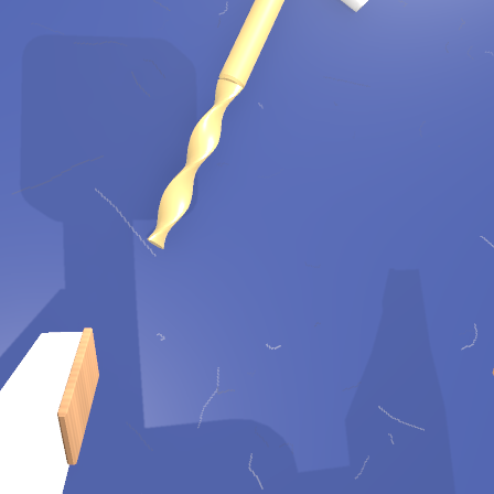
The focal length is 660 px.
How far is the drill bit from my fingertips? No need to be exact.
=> Roughly 7 centimeters
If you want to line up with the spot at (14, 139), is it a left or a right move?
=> Left
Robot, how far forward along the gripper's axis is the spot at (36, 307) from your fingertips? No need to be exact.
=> Roughly 3 centimeters
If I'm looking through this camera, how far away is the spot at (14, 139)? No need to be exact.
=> Roughly 14 centimeters
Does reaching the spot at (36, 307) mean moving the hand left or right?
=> Left
